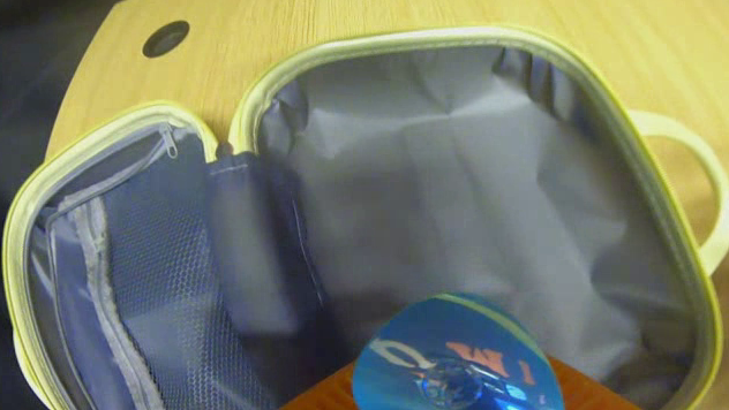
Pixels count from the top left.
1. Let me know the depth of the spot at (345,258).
24.2 cm
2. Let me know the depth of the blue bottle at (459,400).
7.3 cm
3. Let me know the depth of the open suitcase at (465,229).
23.9 cm
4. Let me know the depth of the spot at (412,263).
23.7 cm
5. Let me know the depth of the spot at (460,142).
25.9 cm
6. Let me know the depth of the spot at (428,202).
24.9 cm
